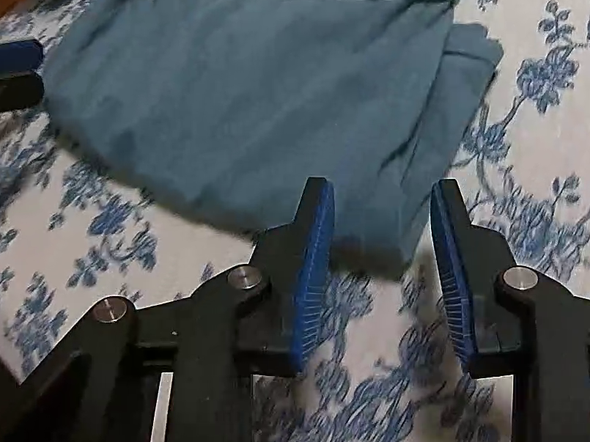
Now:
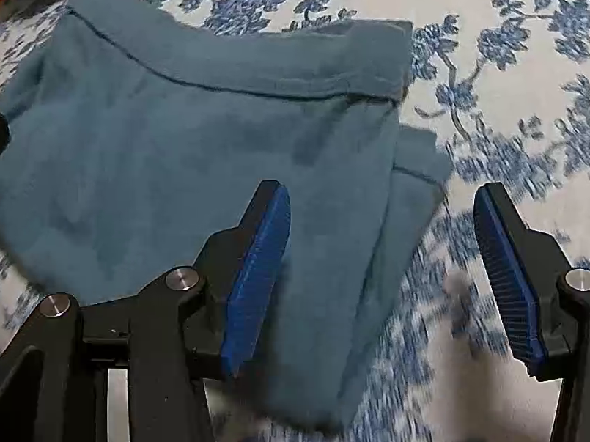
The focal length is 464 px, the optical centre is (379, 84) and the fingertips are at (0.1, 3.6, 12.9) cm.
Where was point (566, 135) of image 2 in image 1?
out of view
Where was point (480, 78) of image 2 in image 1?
[515, 122]
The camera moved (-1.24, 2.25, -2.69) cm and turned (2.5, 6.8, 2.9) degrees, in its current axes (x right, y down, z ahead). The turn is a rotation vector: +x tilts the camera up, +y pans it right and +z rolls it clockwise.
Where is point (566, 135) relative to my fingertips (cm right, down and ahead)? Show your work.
Same point in image 1: out of view, so can't triangulate
Depth by eye ≈ 17.6 cm
Right of the camera ≈ 7.6 cm
Down from the camera ≈ 2.1 cm
From the fingertips = (right, down, depth) - fingertips = (7.6, 2.1, 17.6) - (0.1, 3.6, 12.9) = (7.5, -1.5, 4.7) cm
Would closing now pinch that exact spot? no
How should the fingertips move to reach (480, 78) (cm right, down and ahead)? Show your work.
Same point in image 1: (515, 122)
Lens distortion: small
Without the rotation = (515, 122) rotated by (-2.5, -6.8, -2.9) degrees = (460, 136)
Parallax in y = 136 - 78 = 58 px
Pixels from centre = 136 - 84 = 52 px
Depth = (focal length · move down - pixels from centre · move ahead) / parallax = (464 · 2.25 - 52 · (-2.69)) / 58 = (1044 - (-139.88)) / 58 = 1183.88 / 58 = 20.4 cm
Right of the camera = (x - centre x) · depth / focal length = (480 - 379) · 20.4 / 464 = 4.4 cm
Down from the camera = (y - centre y) · depth / focal length = (78 - 84) · 20.4 / 464 = -0.3 cm
From the fingertips = (right, down, depth) - fingertips = (4.4, -0.3, 20.4) - (0.1, 3.6, 12.9) = (4.3, -3.9, 7.5) cm
Would closing now pinch that exact spot? no
